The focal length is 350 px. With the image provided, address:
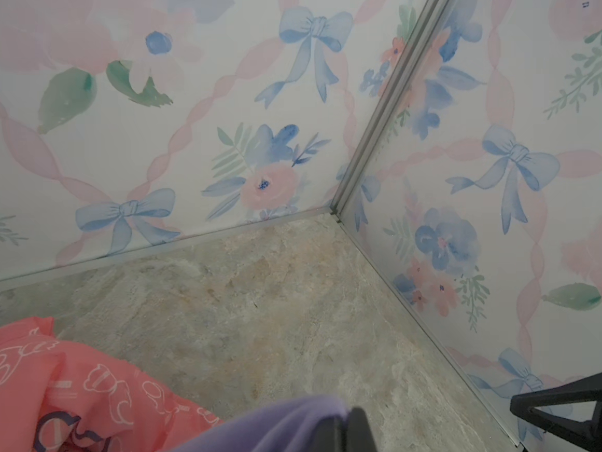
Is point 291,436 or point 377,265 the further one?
point 377,265

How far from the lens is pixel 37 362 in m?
0.360

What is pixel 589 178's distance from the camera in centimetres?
50.1

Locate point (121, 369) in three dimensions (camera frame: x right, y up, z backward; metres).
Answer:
(-0.192, -0.146, -0.407)

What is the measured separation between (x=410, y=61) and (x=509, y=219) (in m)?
0.358

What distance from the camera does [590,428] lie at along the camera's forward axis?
241 millimetres

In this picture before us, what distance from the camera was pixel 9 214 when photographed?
504 millimetres

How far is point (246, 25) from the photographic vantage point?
501 millimetres

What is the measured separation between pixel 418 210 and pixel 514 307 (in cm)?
27.0

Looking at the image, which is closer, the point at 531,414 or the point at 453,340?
the point at 531,414

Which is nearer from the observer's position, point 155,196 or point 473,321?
point 155,196

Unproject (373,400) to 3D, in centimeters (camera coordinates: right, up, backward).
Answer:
(12.7, -27.8, -58.2)

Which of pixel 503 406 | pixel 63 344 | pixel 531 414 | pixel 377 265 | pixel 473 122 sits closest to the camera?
pixel 531 414

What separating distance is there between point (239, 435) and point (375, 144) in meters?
0.769

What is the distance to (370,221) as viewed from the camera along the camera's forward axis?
893 millimetres

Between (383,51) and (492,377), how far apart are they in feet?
2.198

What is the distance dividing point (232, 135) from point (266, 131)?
0.219 ft

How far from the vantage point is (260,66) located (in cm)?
55.6

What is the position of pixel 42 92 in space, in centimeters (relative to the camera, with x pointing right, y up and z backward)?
(-28.6, 14.1, -43.2)

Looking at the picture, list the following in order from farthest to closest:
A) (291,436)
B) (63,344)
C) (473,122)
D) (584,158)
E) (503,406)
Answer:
1. (503,406)
2. (473,122)
3. (584,158)
4. (63,344)
5. (291,436)

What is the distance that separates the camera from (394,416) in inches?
22.62

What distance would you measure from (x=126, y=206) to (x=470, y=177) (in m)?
0.620

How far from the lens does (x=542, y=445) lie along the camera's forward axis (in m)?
0.630
